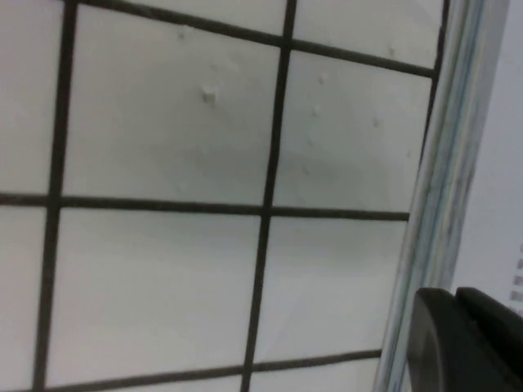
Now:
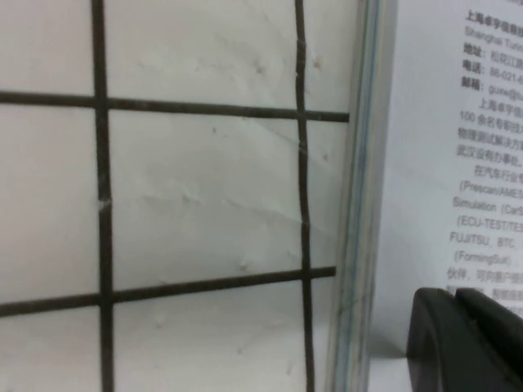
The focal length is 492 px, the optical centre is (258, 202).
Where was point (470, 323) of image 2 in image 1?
on the gripper
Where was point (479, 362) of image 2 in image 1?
on the gripper
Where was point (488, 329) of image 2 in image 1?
on the gripper
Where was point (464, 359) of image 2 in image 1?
on the gripper
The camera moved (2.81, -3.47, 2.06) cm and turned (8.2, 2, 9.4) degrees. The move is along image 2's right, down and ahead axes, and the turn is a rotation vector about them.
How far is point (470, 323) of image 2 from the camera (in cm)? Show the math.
In image 1: it moves with the camera, so can't triangulate
Estimated depth ≈ 9.3 cm
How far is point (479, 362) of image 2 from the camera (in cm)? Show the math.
In image 1: it moves with the camera, so can't triangulate
Estimated depth ≈ 8.0 cm
